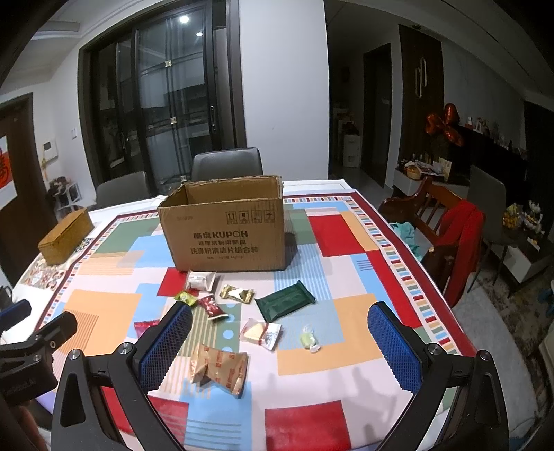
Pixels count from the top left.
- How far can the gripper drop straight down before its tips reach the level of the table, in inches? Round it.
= 7
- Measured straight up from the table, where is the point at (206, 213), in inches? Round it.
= 5
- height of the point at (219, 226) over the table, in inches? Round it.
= 4
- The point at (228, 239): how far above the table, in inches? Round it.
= 3
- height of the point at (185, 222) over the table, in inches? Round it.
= 5
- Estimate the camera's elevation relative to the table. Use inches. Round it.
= 12
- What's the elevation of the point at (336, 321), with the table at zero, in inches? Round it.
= 0
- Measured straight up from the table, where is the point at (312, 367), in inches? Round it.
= 0
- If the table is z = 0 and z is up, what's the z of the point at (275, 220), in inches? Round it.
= 5
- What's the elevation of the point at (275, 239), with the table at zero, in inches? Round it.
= 3
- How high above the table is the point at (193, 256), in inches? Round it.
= 2
